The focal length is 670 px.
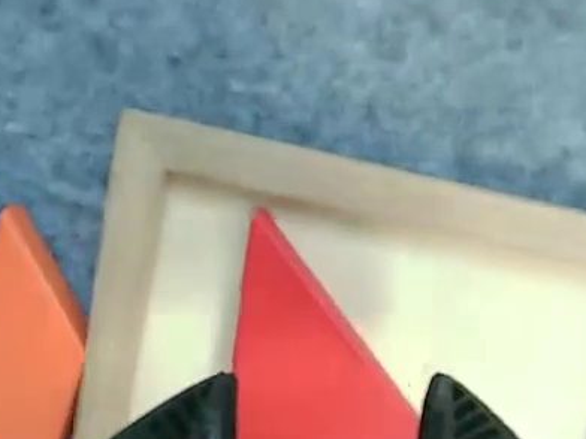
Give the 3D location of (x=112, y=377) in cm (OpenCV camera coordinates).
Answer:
(-3.8, 3.3, 13.9)

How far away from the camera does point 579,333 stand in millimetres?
136

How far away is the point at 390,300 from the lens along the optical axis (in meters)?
0.138

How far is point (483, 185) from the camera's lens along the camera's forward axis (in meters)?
0.134

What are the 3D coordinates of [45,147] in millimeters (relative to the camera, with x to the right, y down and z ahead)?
(-51, -15, 140)

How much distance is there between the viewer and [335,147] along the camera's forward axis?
0.445 feet

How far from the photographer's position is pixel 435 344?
13.9 cm

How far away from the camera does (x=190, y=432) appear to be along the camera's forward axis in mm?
102

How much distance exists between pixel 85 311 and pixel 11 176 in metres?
0.032

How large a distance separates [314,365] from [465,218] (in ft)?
0.132

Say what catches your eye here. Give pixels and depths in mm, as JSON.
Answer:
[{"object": "tray", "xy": [414, 200], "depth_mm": 128}]

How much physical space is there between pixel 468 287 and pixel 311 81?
5.2cm

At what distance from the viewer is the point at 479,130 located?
0.133 m

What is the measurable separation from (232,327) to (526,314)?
0.060 m

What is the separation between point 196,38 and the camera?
0.134m
